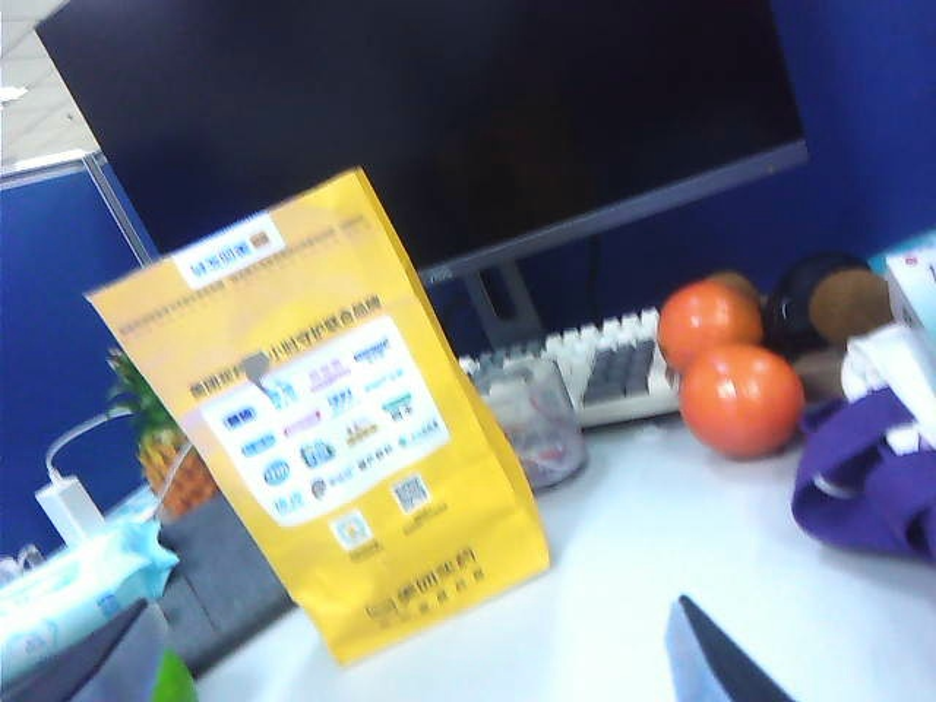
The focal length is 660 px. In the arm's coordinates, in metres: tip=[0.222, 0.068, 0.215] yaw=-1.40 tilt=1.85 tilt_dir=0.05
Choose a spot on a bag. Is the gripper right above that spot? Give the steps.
Bag: pixel (287, 340)
Where the gripper would land: below the picture
Error right in the picture ≈ -0.102 m
Error up in the picture ≈ 0.269 m
Picture right, in the arm's axes = (cos(yaw), sin(yaw)) = (cos(-1.40), sin(-1.40)) = (0.170, -0.985)
Picture up, in the arm's axes = (-sin(yaw), cos(yaw)) = (0.985, 0.170)
Move = error right × picture right + error up × picture up = -0.102 × (0.170, -0.985) + 0.269 × (0.985, 0.170) = (0.248, 0.146) m
New position = tip + move = (0.222, 0.068) + (0.248, 0.146) = (0.470, 0.214) m
Length of the move = √(0.248² + 0.146²) = 0.288 m
Lined up (within 0.02 m)? 0.288 ≥ 0.02, so no
